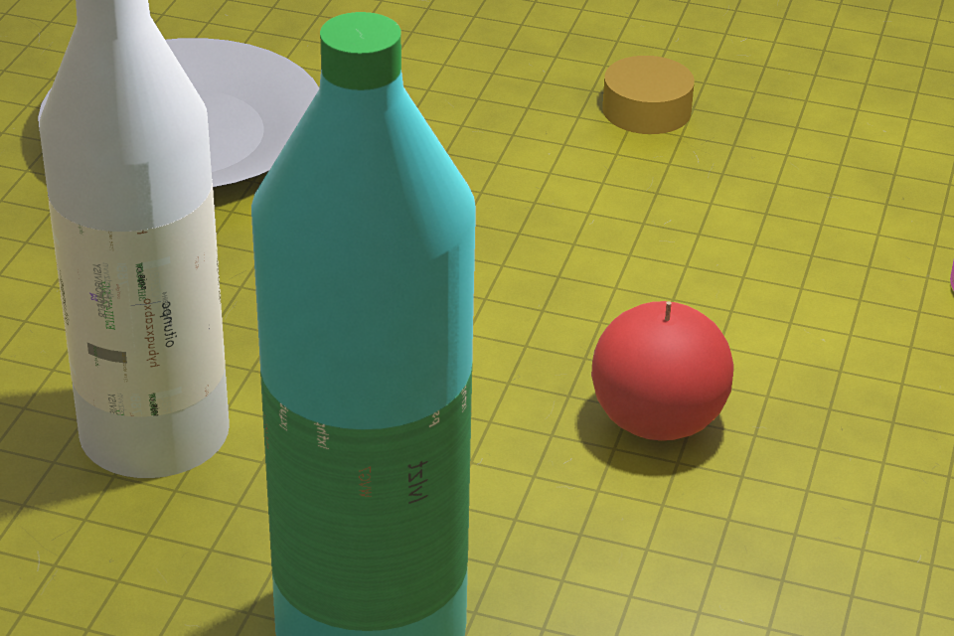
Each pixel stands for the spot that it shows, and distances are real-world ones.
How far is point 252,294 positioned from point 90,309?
0.188 m

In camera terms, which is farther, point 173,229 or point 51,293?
point 51,293

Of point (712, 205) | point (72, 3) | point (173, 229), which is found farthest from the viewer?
point (72, 3)

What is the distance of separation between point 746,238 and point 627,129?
0.421ft

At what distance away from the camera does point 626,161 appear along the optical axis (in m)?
1.275

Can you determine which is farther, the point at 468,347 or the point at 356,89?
the point at 468,347

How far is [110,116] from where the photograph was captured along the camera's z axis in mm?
924

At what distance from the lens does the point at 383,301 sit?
801 mm

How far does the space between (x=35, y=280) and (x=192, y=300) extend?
211 mm

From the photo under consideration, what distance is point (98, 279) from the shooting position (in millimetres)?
970

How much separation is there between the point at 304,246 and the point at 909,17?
29.25 inches

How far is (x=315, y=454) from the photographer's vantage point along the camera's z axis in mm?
853

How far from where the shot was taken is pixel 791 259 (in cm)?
119.8

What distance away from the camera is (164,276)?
0.972 metres

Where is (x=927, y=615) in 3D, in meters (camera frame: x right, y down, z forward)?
(0.210, 0.138, 0.978)

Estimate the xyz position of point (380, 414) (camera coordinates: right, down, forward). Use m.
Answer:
(-0.038, 0.038, 0.835)

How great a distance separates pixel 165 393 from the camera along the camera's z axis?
101.2 centimetres
